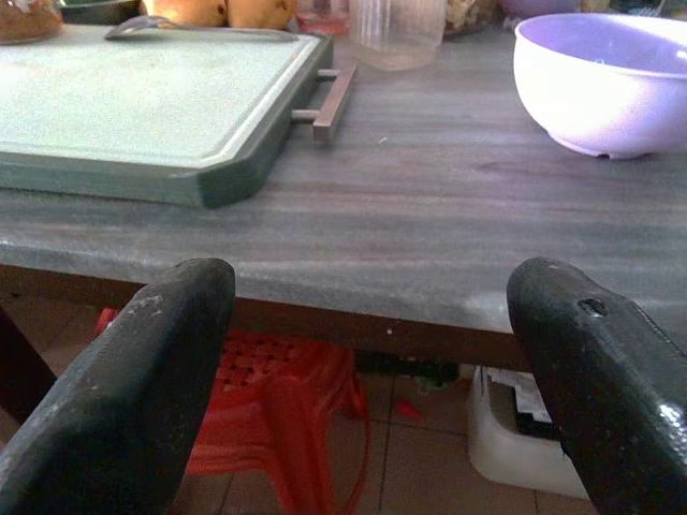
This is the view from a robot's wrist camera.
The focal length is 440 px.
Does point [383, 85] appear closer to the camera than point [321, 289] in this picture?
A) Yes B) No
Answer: B
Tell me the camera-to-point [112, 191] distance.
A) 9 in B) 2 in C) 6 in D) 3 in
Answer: A
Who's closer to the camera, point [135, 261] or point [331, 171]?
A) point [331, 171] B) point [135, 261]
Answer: B
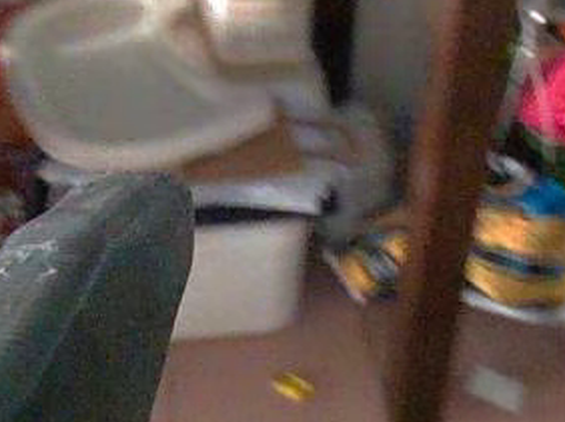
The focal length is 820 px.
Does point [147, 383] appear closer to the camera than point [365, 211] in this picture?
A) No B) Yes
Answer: B
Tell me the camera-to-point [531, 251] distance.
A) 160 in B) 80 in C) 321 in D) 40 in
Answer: D
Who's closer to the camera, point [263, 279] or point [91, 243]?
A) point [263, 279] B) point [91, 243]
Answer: B
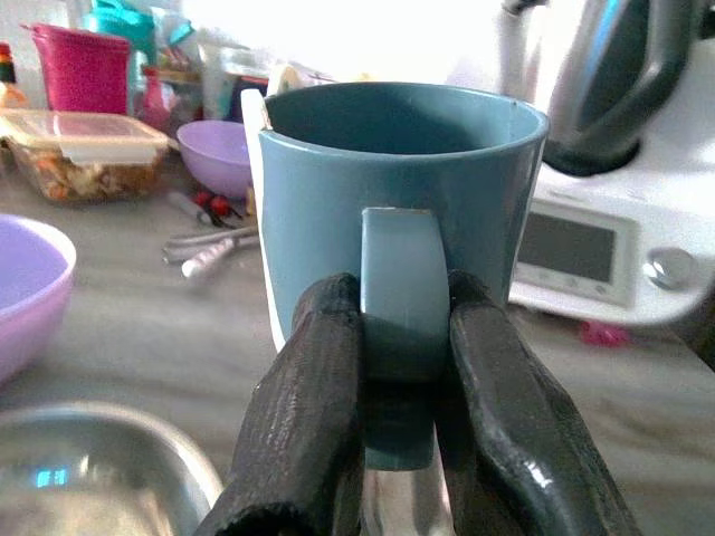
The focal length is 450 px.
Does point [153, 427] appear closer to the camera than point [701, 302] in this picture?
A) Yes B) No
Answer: A
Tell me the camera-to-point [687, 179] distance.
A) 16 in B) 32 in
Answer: A
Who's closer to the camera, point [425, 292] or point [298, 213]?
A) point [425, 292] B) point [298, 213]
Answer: A
